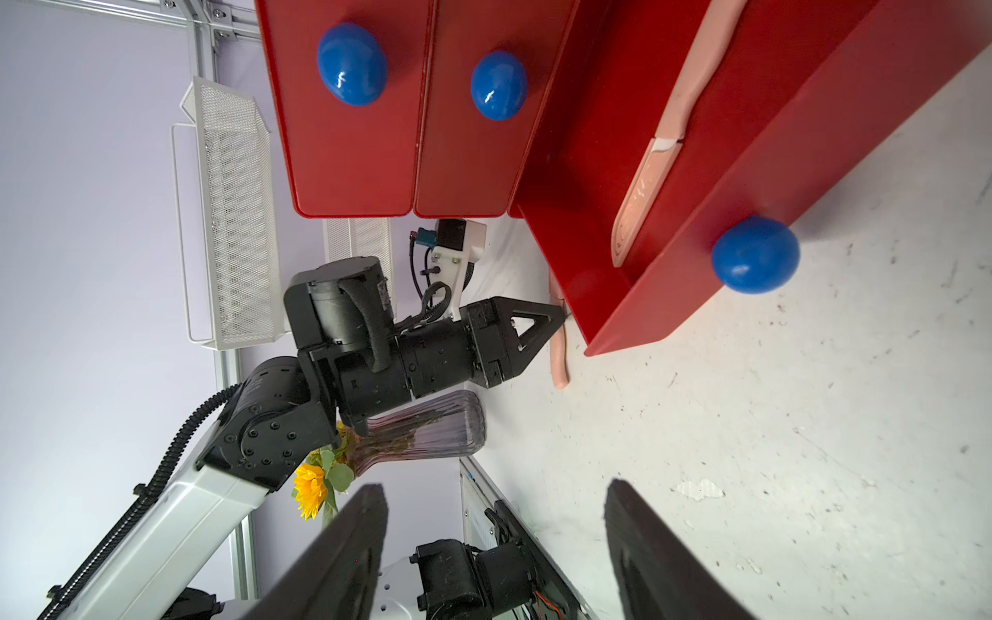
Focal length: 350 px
Align with the blue knob located at (349, 52): left or right?
left
Would you say the end effector should go up or down, in its camera view, to point directly at the blue knob located at (349, 52)?
up
In the approach direction, what's the distance between the fingertips and the blue knob located at (349, 52)?
11.9 cm
